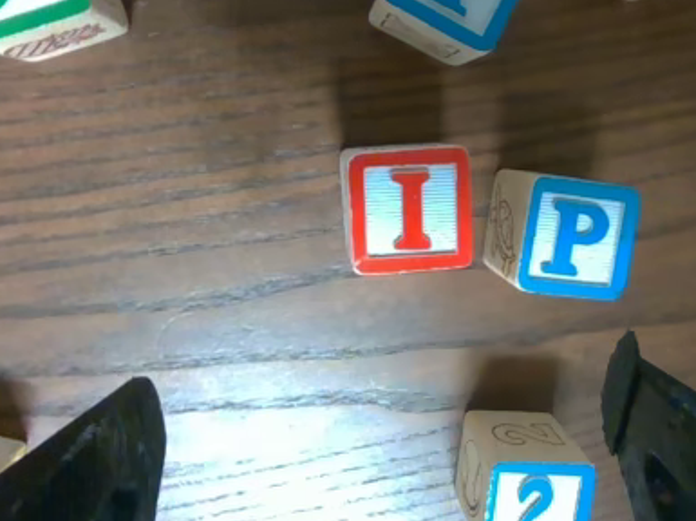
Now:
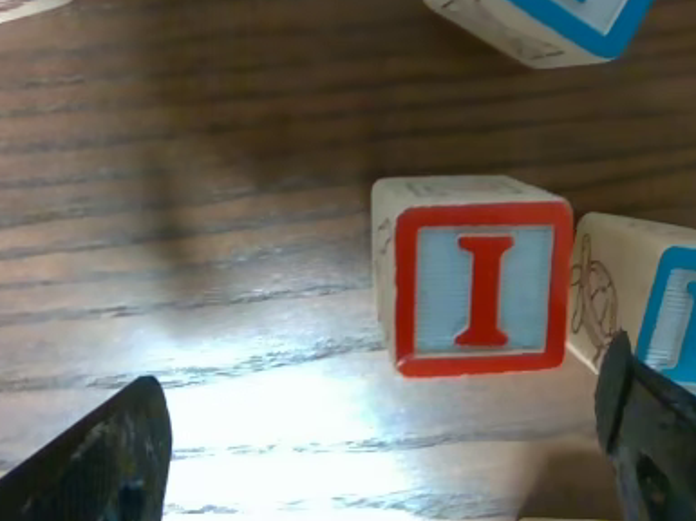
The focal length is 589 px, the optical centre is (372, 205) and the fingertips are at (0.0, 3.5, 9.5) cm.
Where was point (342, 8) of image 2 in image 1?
[312, 29]
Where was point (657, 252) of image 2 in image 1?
[532, 181]
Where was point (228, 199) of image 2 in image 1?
[237, 167]
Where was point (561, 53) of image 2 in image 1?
[458, 51]
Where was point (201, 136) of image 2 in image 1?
[217, 122]
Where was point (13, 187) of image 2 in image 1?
[87, 163]
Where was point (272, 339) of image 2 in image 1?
[272, 270]
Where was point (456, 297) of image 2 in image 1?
[393, 214]
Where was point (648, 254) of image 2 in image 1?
[527, 184]
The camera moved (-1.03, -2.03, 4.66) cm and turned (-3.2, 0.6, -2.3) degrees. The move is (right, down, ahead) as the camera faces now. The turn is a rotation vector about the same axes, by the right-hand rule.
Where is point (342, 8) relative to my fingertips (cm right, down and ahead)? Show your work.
In image 1: (312, 29)
Lens distortion: small
With the camera's turn undone = (312, 29) rotated by (3.2, -0.6, 2.3) degrees = (313, -10)
Parallax in x = 313 − 342 = -29 px
Pixels from centre = 313 − 372 = -59 px
Depth = (focal length × move right − pixels from centre × move ahead) ÷ parallax = (589 × (-1.03) − (-59) × 4.66) ÷ (-29) = (-606.67 − (-274.94)) ÷ (-29) = -331.73 ÷ (-29) = 11.4 cm
Right of the camera = (x − centre x) × depth ÷ focal length = (342 − 372) × 11.4 ÷ 589 = -0.6 cm
Down from the camera = (y − centre y) × depth ÷ focal length = (8 − 205) × 11.4 ÷ 589 = -3.8 cm
Offset = (right, down, depth) − fingertips = (-0.6, -3.8, 11.4) − (0.0, 3.5, 9.5) = (-0.6, -7.3, 1.9) cm
Is that point where the fingertips would close? no
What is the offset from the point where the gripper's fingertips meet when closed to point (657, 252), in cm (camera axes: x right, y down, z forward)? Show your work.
In image 1: (532, 181)
Lens distortion: small
With the camera's turn undone = (532, 181) rotated by (3.2, -0.6, 2.3) degrees = (527, 154)
Parallax in x = 527 − 657 = -130 px
Pixels from centre = 527 − 372 = 155 px
Depth = (focal length × move right − pixels from centre × move ahead) ÷ parallax = (589 × (-1.03) − 155 × 4.66) ÷ (-130) = (-606.67 − 722.3) ÷ (-130) = -1328.97 ÷ (-130) = 10.2 cm
Right of the camera = (x − centre x) × depth ÷ focal length = (657 − 372) × 10.2 ÷ 589 = 4.9 cm
Down from the camera = (y − centre y) × depth ÷ focal length = (252 − 205) × 10.2 ÷ 589 = 0.8 cm
Offset = (right, down, depth) − fingertips = (4.9, 0.8, 10.2) − (0.0, 3.5, 9.5) = (4.9, -2.7, 0.7) cm
Is that point where the fingertips would close? no
